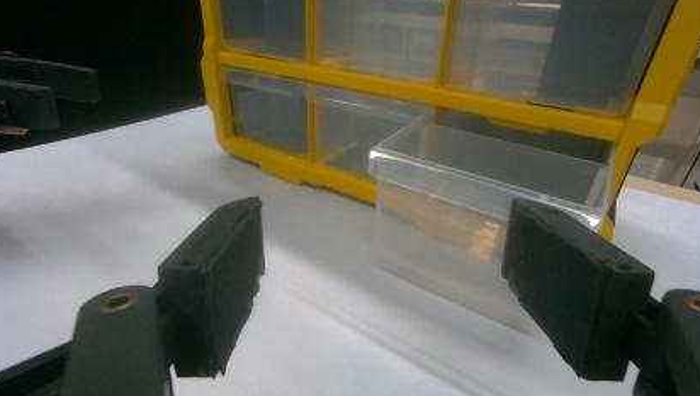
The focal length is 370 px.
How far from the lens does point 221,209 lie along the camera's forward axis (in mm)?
90

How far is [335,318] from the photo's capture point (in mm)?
235

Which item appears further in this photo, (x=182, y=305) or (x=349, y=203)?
(x=349, y=203)

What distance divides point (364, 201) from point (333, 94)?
0.106 meters

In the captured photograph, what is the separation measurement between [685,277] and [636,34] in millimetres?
201

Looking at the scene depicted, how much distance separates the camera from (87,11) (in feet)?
1.489

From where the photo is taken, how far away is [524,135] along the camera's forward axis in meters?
0.250

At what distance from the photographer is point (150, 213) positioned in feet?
1.076

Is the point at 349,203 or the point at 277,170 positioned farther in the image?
the point at 277,170

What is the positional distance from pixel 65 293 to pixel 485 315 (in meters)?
0.277

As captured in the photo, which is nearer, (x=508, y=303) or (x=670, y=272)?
(x=508, y=303)

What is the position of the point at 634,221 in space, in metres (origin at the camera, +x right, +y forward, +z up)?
(0.273, 0.351, -0.023)

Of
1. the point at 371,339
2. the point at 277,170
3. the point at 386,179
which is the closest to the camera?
the point at 386,179

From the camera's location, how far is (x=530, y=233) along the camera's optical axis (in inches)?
3.46

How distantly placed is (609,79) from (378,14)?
0.163 m

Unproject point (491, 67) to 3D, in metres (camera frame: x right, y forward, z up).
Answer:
(0.096, 0.249, 0.089)

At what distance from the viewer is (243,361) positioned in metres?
0.207

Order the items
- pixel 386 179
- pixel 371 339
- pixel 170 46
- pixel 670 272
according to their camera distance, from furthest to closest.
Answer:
1. pixel 170 46
2. pixel 670 272
3. pixel 371 339
4. pixel 386 179

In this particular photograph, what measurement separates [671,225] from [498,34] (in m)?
0.270

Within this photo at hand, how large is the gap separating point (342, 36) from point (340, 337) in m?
0.233

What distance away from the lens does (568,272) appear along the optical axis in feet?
0.247

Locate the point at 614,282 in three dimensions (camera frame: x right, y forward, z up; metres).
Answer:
(0.047, 0.066, -0.015)

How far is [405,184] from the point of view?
0.194 m
